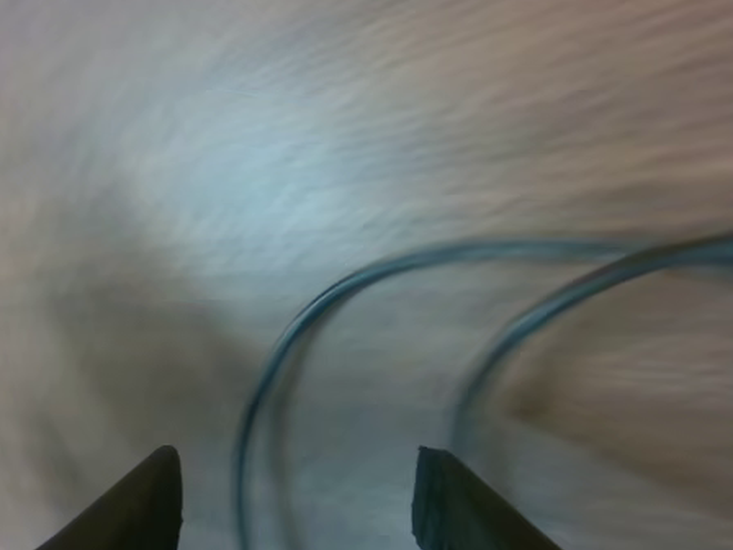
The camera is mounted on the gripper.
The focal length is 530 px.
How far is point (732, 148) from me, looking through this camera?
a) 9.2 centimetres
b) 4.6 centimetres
a
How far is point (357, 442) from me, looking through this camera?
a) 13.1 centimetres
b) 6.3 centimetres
a
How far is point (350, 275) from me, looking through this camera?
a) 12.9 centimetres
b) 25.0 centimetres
a
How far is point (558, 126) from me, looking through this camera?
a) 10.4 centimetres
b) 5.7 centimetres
a
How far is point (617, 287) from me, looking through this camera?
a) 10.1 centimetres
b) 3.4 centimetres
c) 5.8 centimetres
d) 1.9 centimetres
a
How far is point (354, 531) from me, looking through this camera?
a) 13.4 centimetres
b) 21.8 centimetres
a
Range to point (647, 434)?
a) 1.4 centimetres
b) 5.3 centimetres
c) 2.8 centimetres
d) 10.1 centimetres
d
